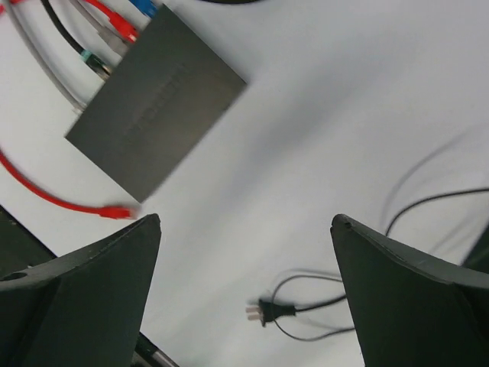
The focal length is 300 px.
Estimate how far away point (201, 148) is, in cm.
31.1
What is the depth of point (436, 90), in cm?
27.9
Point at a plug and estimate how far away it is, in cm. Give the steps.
Pixel: (267, 311)
Edge pixels: (247, 318), (288, 303)
Size in pixels = √((288 − 247)² + (318 − 303)²) = 44 px
Physical size ≈ 5.3 cm
Depth = focal length × physical size / size in pixels = 300 × 5.3 / 44 = 36.1 cm
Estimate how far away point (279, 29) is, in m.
0.28
